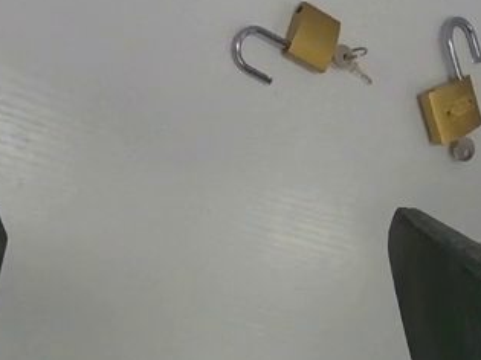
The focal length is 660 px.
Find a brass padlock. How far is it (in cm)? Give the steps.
Location: (449, 104)
Edges: (450, 19), (450, 145)
Span in pixels = 145 - 19 = 126 px
Physical span: about 9.6 cm
Distance from the camera = focal length * physical span / span in pixels = 660 * 9.6 / 126 = 50.3 cm
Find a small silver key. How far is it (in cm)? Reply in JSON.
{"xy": [345, 52], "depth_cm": 44.0}
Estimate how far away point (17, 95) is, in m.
0.34
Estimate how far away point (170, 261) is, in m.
0.38
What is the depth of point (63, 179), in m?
0.35
